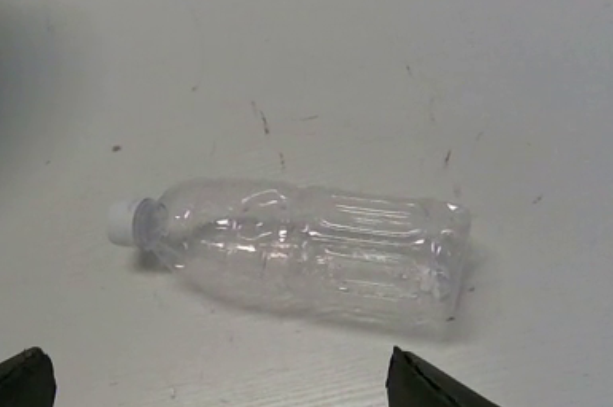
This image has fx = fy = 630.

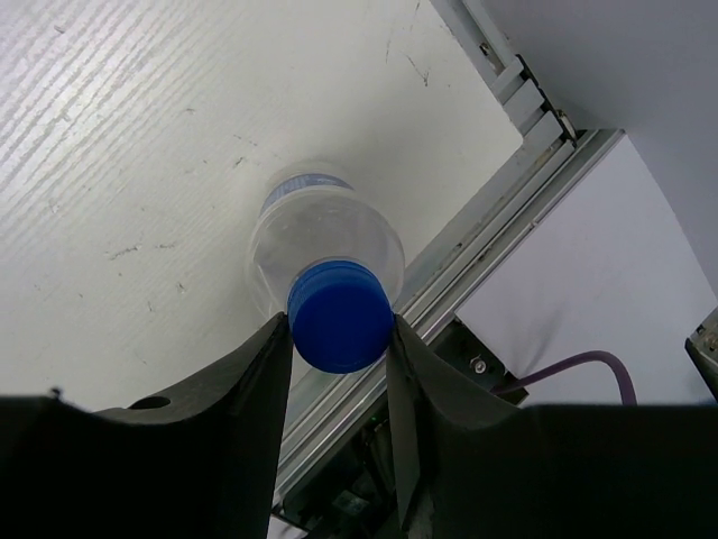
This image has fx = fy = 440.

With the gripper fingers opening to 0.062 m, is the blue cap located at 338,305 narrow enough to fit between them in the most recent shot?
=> yes
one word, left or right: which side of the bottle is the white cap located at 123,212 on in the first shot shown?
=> left
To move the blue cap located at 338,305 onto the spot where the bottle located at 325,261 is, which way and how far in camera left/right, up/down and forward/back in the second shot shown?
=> 0.004 m left, 0.014 m up, 0.012 m forward
